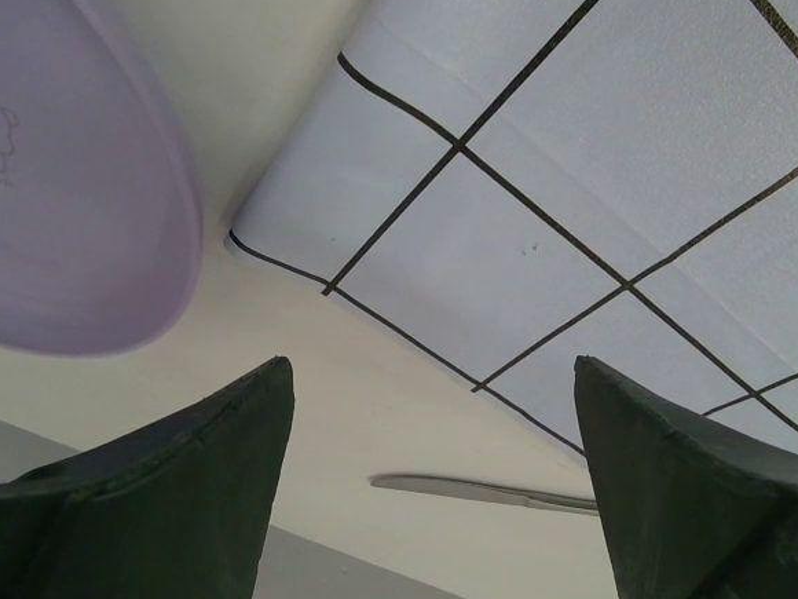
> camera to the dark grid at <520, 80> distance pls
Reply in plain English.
160 mm from the camera.
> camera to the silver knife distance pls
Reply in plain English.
313 mm from the camera.
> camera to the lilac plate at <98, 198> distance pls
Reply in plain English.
209 mm from the camera.
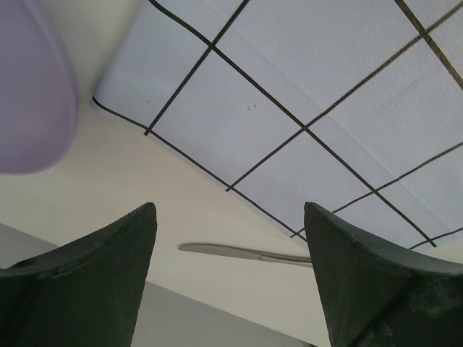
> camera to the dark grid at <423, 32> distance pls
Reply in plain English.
149 mm from the camera.
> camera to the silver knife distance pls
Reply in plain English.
311 mm from the camera.
